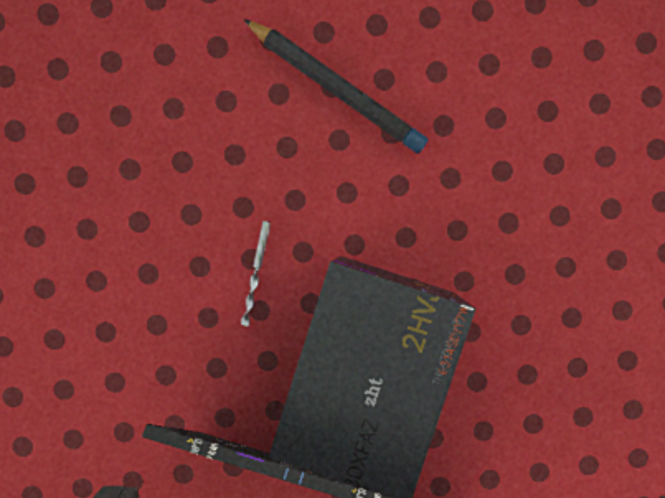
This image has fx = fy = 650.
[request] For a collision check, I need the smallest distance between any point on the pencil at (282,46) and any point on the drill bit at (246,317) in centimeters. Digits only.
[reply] 6.7
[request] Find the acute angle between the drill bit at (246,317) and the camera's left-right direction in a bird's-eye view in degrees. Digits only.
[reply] 77
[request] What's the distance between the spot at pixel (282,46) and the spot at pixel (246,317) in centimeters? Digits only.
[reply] 13.0
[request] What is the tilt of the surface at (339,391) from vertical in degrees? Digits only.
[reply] 90
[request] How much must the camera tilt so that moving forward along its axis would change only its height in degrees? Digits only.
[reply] 4
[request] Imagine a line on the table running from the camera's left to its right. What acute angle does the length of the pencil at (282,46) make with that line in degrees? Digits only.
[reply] 34
